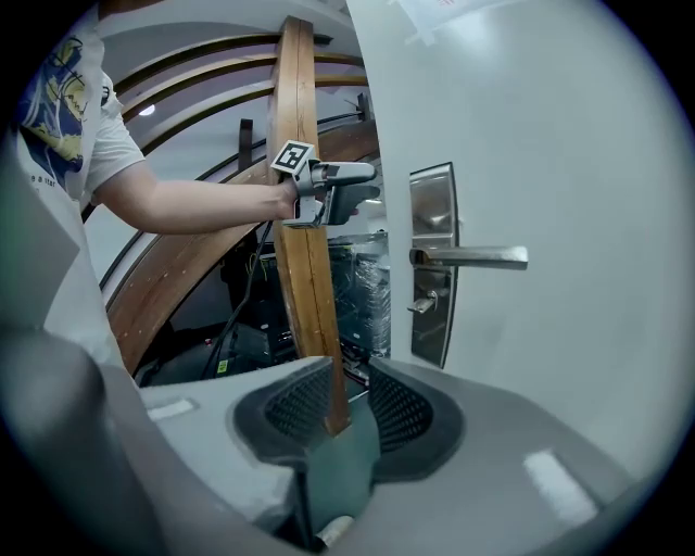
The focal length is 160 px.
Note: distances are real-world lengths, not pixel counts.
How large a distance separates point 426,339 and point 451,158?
28.0cm

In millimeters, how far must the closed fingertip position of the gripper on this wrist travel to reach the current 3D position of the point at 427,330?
203

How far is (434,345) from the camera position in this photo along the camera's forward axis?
0.242 m

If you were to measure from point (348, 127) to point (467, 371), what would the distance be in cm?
105.0

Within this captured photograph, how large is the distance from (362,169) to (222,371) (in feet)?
2.033

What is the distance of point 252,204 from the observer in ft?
0.827

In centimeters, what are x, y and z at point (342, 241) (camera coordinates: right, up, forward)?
(-3.4, 22.0, 97.8)

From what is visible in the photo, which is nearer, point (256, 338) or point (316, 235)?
point (316, 235)

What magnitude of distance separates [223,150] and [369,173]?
2.007 m

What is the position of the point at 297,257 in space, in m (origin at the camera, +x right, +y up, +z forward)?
(-0.153, 0.059, 0.475)

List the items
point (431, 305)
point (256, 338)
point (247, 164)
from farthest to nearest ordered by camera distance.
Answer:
point (247, 164), point (256, 338), point (431, 305)

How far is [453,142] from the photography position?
6.33 inches

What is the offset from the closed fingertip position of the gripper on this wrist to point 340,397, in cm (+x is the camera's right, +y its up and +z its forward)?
(-2.8, -49.5, 54.0)

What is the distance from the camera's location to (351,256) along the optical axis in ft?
2.999

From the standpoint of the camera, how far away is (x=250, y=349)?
20.21 inches

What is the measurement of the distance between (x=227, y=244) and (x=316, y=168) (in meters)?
0.397

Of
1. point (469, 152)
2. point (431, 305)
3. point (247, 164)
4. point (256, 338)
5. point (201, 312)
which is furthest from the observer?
point (247, 164)

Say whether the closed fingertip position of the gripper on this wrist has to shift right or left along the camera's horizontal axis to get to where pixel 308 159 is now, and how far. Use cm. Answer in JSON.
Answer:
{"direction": "left", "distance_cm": 6.2}

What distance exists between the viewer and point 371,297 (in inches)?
37.14

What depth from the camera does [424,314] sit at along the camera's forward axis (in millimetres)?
251

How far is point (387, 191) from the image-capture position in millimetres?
268

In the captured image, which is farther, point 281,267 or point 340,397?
point 340,397

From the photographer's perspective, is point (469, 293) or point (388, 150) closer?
point (469, 293)

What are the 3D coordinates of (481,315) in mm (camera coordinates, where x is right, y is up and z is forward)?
(182, -51, 184)

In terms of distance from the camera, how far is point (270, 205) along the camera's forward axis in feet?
0.869

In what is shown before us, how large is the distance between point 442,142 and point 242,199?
33.0 centimetres

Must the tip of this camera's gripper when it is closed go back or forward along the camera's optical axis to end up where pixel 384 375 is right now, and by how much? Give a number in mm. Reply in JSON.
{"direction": "back", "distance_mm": 22}
